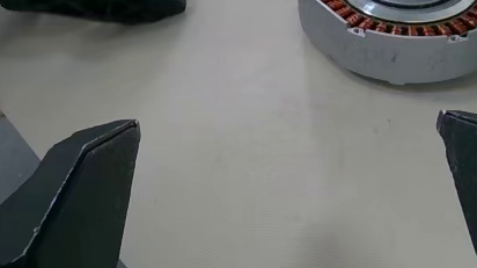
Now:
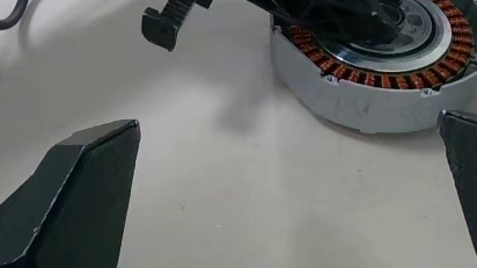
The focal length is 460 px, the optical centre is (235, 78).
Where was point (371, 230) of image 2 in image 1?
[400, 174]
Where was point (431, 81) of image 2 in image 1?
[459, 30]
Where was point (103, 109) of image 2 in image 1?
[141, 73]
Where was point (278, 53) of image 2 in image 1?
[306, 11]
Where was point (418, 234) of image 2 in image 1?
[448, 177]
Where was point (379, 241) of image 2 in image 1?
[408, 184]
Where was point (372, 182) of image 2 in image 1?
[401, 130]
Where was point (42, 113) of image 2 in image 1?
[85, 79]
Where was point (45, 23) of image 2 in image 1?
hidden
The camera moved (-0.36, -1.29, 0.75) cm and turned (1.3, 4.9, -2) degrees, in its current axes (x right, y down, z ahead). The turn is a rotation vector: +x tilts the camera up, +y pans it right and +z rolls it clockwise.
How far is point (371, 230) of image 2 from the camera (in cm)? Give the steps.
Match in image 1: (400, 174)
Lens distortion: small
With the camera's turn undone = (400, 174) rotated by (-1.3, -4.9, 2) degrees = (354, 187)
Disparity in y = 187 − 230 = -43 px
Pixels from centre = 187 − 78 = 109 px
Depth = (focal length × move down − pixels from centre × move ahead) / disparity = (460 × (-1.29) − 109 × 0.75) / (-43) = (-593.4 − 81.75) / (-43) = -675.15 / (-43) = 15.7 cm
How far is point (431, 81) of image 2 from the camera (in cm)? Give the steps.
Match in image 1: (459, 30)
Lens distortion: small
With the camera's turn undone = (459, 30) rotated by (-1.3, -4.9, 2) degrees = (413, 49)
Disparity in y = 49 − 81 = -32 px
Pixels from centre = 49 − 78 = -29 px
Depth = (focal length × move down − pixels from centre × move ahead) / disparity = (460 × (-1.29) − (-29) × 0.75) / (-32) = (-593.4 − (-21.75)) / (-32) = -571.65 / (-32) = 17.9 cm
